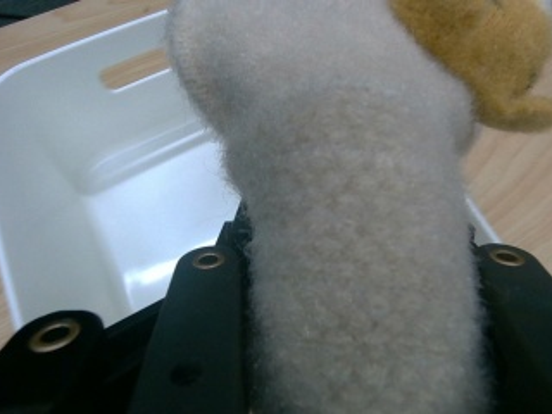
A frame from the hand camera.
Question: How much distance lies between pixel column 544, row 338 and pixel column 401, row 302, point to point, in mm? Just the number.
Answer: 21

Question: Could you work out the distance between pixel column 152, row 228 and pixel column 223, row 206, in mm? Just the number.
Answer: 55

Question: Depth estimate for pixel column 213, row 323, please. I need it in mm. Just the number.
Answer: 62

